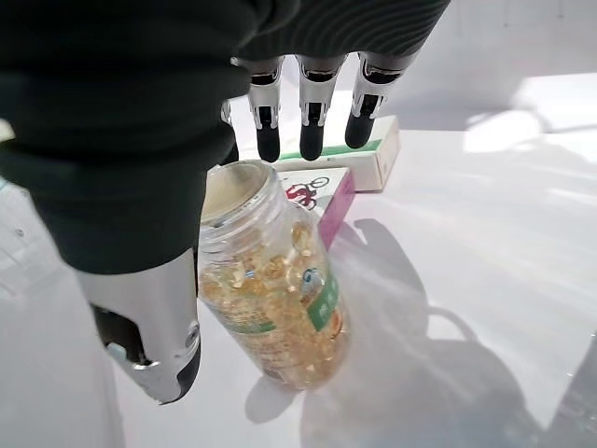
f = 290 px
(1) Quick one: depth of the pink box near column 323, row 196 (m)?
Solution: 0.23 m
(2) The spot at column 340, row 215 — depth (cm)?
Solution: 23 cm
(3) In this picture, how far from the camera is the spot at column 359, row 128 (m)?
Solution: 0.13 m
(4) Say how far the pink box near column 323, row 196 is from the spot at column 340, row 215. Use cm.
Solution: 2 cm
